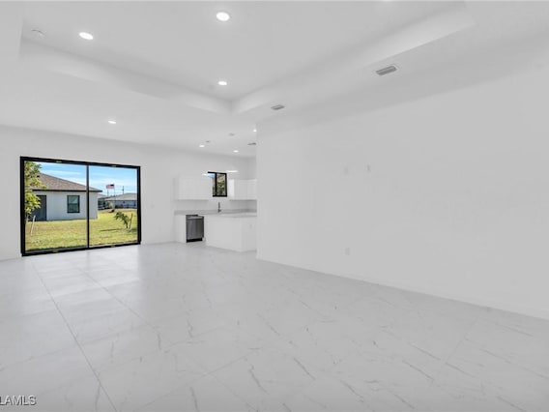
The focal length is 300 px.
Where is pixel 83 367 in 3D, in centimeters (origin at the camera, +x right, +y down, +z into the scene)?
(-135, 114, 215)

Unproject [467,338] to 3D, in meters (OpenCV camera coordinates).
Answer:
(1.65, 1.14, 2.54)

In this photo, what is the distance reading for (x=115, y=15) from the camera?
3001mm

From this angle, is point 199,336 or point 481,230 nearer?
point 199,336

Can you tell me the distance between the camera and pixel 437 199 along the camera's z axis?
3.68 meters

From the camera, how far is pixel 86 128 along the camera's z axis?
6485 millimetres

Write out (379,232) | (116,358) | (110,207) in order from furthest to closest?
(110,207) > (379,232) > (116,358)

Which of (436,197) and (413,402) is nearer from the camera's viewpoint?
(413,402)

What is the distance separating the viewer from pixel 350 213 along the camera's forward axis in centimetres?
459

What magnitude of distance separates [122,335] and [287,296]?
185 centimetres

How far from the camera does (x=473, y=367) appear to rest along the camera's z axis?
6.94ft

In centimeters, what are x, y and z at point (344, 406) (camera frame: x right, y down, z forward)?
(40, 116, 172)

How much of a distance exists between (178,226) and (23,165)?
12.4 feet

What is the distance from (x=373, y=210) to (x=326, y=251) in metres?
1.09

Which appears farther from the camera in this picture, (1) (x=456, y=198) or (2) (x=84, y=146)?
(2) (x=84, y=146)

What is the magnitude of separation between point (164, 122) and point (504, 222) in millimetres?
5673

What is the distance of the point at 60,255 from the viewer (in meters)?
6.61

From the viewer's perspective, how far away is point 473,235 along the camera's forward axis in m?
3.42

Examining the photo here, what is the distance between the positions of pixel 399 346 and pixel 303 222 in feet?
9.82

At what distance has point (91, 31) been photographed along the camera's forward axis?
10.7ft

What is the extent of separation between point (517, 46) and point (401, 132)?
1.40 m

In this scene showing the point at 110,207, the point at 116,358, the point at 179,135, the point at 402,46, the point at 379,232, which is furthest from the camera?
the point at 110,207

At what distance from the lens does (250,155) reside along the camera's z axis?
407 inches
